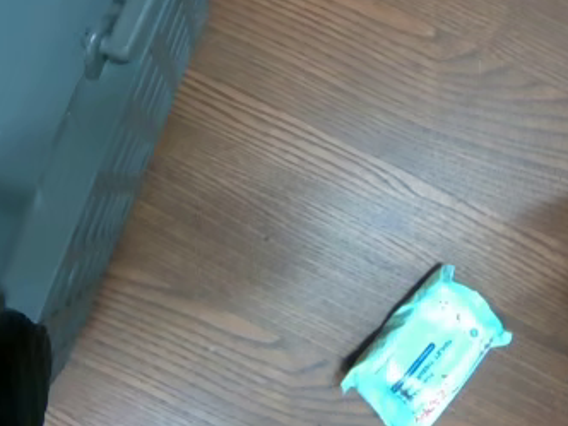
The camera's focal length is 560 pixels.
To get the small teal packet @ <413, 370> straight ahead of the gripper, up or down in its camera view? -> down
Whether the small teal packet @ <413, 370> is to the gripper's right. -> yep
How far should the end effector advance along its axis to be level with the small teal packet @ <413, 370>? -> 23.2 centimetres
